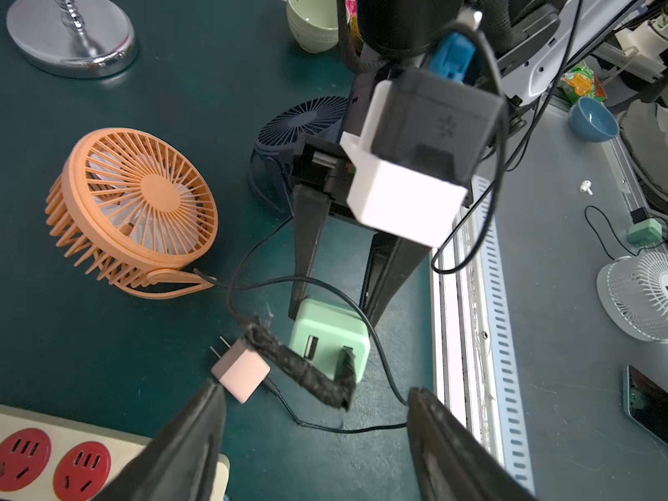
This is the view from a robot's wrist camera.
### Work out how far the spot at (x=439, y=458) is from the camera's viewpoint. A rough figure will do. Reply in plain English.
73 millimeters.

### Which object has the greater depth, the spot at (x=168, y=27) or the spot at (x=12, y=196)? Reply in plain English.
The spot at (x=168, y=27), by depth.

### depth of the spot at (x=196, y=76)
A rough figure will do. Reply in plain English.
410 millimeters, roughly.

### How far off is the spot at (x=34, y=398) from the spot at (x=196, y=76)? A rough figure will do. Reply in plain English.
I'd say 414 millimeters.

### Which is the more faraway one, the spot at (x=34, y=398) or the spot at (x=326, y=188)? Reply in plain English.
I'd go with the spot at (x=34, y=398).

